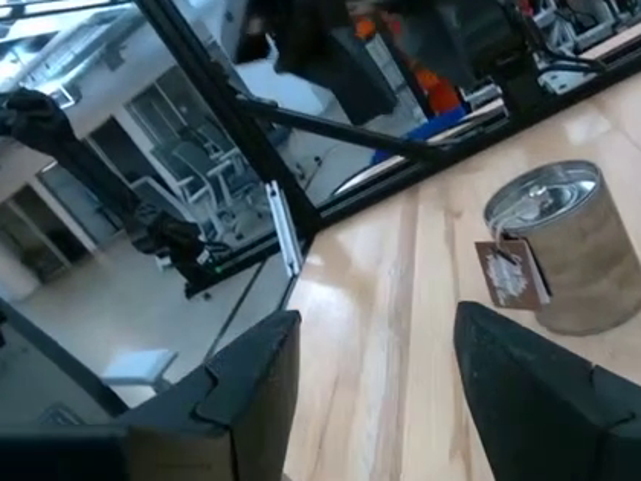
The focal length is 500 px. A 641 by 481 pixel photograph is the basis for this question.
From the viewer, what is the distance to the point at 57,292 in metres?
4.533

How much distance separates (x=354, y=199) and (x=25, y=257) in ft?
15.189

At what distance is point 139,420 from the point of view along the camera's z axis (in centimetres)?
5.8

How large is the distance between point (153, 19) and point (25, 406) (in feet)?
3.259

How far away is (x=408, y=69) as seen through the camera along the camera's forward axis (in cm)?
274.8

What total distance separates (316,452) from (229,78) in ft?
1.757

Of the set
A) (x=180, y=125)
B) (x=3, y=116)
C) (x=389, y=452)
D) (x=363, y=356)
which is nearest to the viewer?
(x=389, y=452)

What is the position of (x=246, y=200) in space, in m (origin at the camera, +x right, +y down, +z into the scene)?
(-0.577, -0.311, 3.895)

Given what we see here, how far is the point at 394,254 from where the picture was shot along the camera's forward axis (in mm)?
570

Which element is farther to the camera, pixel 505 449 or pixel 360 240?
pixel 360 240

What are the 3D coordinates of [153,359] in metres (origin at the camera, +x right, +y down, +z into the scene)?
(-0.394, 0.281, 1.173)

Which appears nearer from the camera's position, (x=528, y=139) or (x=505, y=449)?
(x=505, y=449)

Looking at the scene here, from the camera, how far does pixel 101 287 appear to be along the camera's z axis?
15.685 feet

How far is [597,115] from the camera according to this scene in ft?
1.846

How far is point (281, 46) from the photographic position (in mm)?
288

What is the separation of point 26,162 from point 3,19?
1.182 meters

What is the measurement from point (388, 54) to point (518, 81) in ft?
7.545

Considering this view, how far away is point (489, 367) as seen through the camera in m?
0.087

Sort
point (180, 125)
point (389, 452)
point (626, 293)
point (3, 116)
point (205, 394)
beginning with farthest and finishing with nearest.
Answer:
1. point (180, 125)
2. point (3, 116)
3. point (389, 452)
4. point (626, 293)
5. point (205, 394)

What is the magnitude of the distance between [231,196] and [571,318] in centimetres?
363.1

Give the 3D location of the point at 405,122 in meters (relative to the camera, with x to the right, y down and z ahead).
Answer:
(0.511, -0.708, 2.977)

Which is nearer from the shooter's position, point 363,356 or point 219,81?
point 363,356

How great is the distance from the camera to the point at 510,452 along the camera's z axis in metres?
0.080
